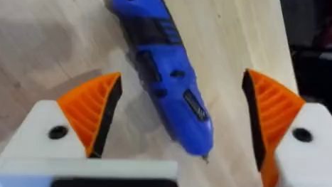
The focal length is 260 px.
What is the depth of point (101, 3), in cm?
22.4
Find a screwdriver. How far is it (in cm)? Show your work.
Location: (164, 65)
Edges: (141, 82), (189, 62)
Apparent size = √((189 - 141)² + (82 - 62)²) = 52 px
True size ≈ 5.1 cm
Distance = focal length · true size / apparent size = 260 · 5.1 / 52 = 25.5 cm
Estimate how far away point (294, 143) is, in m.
0.13
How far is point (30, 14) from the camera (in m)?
0.19
